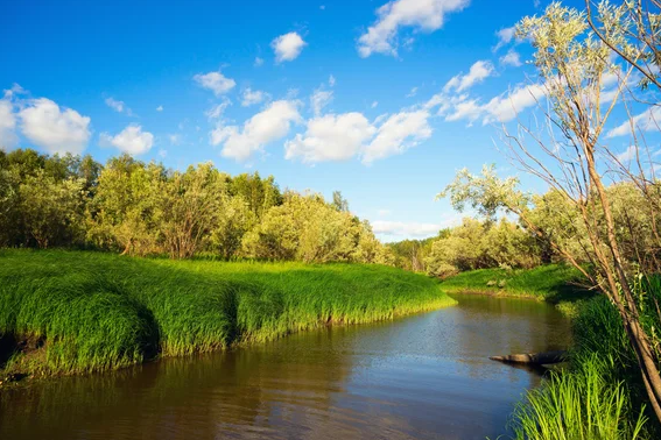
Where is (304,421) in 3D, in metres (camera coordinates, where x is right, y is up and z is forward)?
(-0.50, -3.94, 8.19)

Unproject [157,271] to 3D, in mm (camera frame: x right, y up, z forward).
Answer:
(-5917, -1779, 14372)

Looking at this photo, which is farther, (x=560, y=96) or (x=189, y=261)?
(x=189, y=261)

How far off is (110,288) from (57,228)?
11948mm

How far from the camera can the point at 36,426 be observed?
7.49 meters

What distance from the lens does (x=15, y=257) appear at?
13003mm

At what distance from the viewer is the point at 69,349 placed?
10182 mm

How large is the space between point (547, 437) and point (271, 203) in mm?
65467

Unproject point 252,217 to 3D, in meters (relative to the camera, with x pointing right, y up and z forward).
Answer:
(-8.42, 0.31, 45.18)

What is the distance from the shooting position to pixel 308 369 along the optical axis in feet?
39.6

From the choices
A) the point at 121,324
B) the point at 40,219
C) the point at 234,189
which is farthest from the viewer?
the point at 234,189

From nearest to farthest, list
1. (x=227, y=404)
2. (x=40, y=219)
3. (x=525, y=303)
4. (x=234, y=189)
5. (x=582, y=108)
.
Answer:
1. (x=582, y=108)
2. (x=227, y=404)
3. (x=40, y=219)
4. (x=525, y=303)
5. (x=234, y=189)

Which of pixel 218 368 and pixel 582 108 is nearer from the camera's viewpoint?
pixel 582 108

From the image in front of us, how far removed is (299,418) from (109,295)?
6.40 meters

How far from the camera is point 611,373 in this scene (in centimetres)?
742

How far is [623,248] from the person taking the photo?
16.7 ft

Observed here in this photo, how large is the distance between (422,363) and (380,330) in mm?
5933

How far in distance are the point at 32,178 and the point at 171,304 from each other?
13.2 metres

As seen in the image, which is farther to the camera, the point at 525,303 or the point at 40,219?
the point at 525,303

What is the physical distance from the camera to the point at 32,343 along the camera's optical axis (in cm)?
1023

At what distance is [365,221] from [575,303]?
48578 millimetres

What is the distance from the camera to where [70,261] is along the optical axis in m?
13.5

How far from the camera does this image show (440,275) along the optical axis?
63.4 meters
